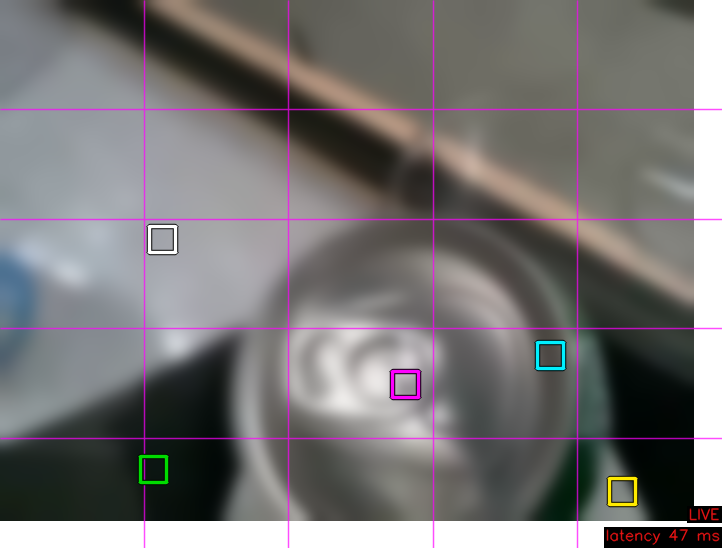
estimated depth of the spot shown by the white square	24.4 cm
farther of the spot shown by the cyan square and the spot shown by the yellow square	the spot shown by the yellow square
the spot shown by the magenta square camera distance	7.4 cm
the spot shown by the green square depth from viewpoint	6.6 cm
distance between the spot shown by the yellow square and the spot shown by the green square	17.7 cm
